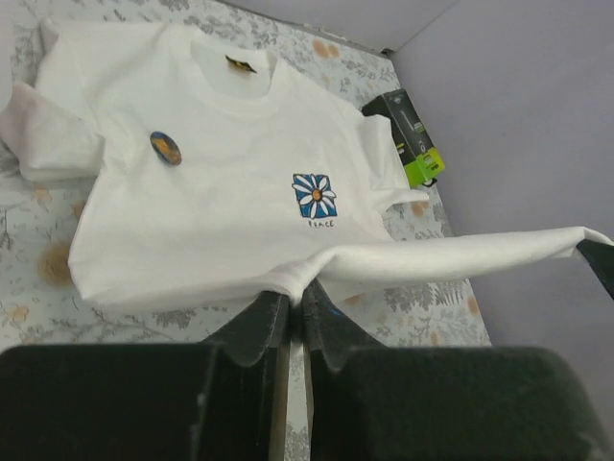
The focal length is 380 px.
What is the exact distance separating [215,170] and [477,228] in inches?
23.68

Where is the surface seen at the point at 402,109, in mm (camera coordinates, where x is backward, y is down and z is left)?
(-721, -238, -198)

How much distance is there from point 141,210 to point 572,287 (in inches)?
29.83

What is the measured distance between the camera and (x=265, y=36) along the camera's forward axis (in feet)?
2.002

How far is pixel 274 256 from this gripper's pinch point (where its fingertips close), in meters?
0.330

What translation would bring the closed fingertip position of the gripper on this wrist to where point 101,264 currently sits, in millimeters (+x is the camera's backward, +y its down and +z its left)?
(-184, 9, 175)

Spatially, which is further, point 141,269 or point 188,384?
point 141,269

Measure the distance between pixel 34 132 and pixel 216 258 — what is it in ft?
0.678

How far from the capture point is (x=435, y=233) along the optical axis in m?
0.766

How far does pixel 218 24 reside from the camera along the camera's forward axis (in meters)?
0.549

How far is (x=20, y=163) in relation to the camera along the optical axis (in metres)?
0.322

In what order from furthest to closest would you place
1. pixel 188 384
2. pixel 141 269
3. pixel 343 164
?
pixel 343 164, pixel 141 269, pixel 188 384

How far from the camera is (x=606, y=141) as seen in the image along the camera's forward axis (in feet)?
2.102

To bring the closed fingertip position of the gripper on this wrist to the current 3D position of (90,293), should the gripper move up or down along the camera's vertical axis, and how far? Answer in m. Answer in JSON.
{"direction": "down", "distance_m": 0.032}

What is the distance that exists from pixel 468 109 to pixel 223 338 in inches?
33.87

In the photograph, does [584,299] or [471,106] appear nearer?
[584,299]

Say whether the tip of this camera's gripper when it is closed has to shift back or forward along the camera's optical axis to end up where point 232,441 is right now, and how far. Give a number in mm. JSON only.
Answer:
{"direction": "back", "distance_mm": 98}

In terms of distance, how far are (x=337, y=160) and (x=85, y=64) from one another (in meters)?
0.374

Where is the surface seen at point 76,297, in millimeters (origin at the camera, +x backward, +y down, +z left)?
(-332, 56, 199)

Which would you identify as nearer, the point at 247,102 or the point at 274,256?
the point at 274,256

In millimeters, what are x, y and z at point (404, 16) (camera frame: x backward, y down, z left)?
(-790, -460, -223)

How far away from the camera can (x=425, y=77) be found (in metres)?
0.860

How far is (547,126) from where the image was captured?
700 mm

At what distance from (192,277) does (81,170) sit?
0.147 m

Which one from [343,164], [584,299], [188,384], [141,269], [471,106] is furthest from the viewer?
[471,106]

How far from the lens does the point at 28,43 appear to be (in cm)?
37.1

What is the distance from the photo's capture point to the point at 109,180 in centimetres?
37.5
